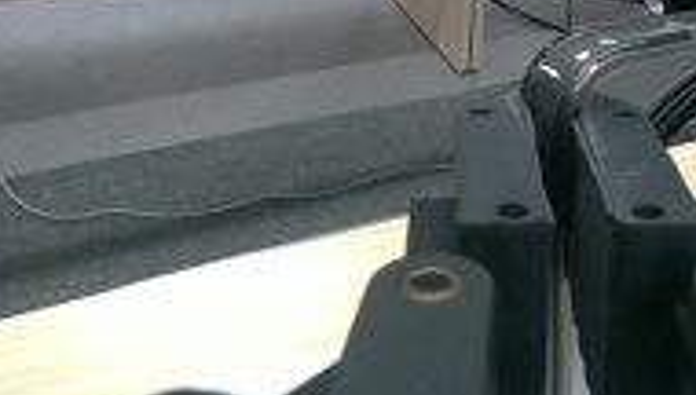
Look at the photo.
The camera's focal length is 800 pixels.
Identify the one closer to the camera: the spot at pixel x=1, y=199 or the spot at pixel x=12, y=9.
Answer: spot at pixel x=1, y=199
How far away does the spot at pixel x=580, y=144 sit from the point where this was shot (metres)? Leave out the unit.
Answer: 0.09
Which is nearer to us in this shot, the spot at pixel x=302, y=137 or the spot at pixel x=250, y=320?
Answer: spot at pixel x=250, y=320
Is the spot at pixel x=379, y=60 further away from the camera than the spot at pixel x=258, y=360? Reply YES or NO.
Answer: YES
